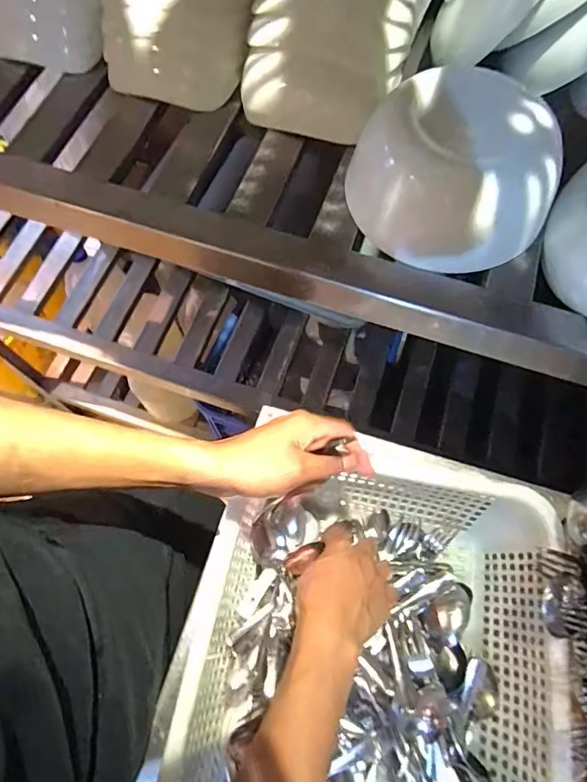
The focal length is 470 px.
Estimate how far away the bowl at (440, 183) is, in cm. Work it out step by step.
Opposite edges: (346, 171), (561, 170)
Physical size ~ 18.4 cm
Size in the image = sqrt((561 - 346)**2 + (171 - 170)**2) = 215 px
Distance from the camera = focal length * physical size / size in the image = 470 * 18.4 / 215 = 40.2 cm
